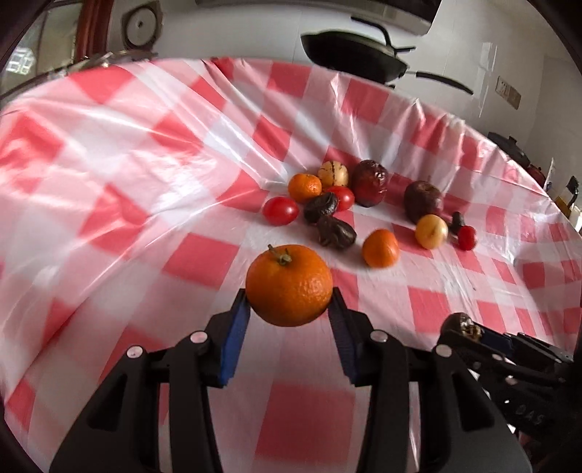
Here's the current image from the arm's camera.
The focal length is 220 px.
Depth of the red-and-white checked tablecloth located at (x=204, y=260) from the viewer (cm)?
18.6 centimetres, roughly.
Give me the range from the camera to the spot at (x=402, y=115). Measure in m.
About 0.252 metres from the camera.
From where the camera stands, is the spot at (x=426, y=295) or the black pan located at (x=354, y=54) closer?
The spot at (x=426, y=295) is closer to the camera.
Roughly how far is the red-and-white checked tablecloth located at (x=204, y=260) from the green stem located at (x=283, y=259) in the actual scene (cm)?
11.0 centimetres
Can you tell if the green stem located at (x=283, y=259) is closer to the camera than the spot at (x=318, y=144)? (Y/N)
Y
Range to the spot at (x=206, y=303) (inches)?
6.1 inches, roughly.
